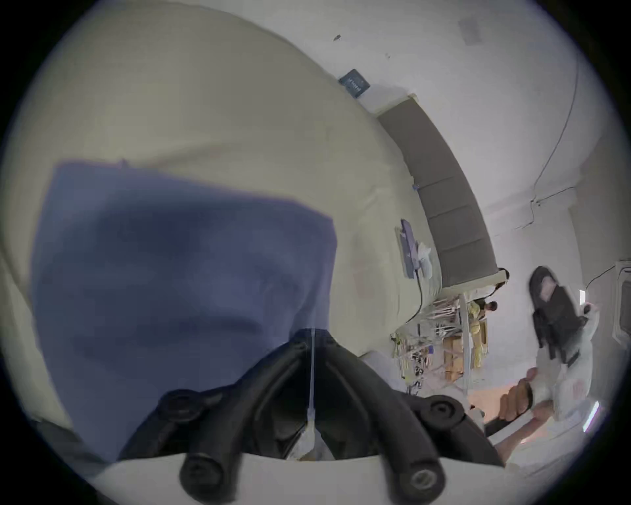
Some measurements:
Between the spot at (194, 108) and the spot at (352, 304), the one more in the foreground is the spot at (194, 108).
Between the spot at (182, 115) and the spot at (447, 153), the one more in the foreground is the spot at (182, 115).
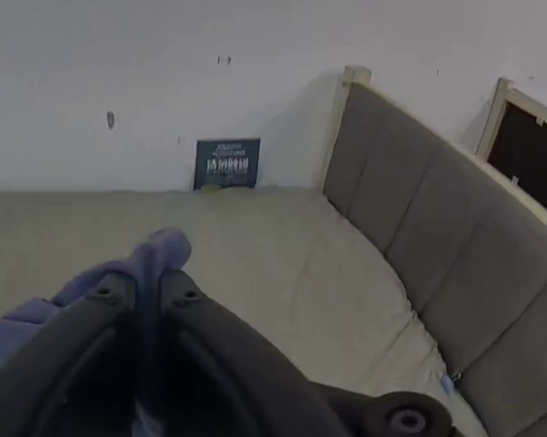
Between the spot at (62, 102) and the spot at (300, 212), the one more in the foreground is the spot at (62, 102).
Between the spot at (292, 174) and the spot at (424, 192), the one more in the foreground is the spot at (424, 192).
